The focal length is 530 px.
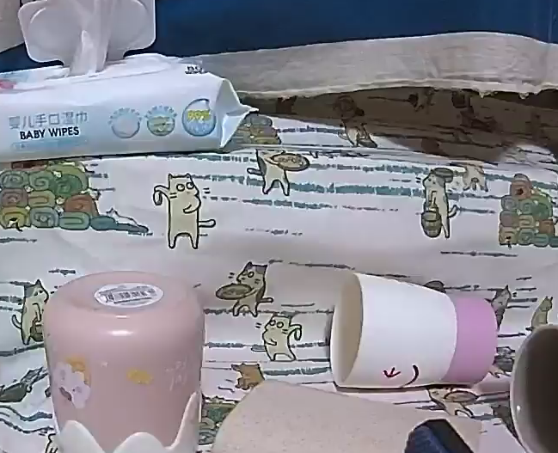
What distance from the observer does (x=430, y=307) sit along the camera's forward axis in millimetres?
339

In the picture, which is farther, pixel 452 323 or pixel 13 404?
pixel 452 323

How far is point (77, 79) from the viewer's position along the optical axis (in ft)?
1.095

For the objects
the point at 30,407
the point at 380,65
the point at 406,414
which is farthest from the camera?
the point at 380,65

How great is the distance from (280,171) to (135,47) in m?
0.156

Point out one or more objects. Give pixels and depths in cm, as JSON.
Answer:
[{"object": "pack", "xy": [92, 119], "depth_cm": 32.4}, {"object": "pink cup", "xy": [126, 377], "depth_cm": 22.3}, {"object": "white-and-pink cup", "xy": [410, 329], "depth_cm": 32.8}]

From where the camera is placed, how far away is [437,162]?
0.415 m

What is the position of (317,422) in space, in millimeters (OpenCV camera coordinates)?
(17, 76, 198)

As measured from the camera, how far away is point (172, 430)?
9.54 inches

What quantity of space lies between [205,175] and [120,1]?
14.4cm

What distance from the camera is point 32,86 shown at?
32.6cm

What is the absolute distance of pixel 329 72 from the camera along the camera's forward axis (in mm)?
439

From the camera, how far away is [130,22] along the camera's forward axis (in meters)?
0.372

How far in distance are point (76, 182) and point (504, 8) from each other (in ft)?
1.152

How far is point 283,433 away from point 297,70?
12.82 inches

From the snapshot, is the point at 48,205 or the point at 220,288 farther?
the point at 220,288

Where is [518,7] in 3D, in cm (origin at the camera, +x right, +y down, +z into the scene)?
(19.8, -17.5, 36.9)

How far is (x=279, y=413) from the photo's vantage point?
0.667 feet
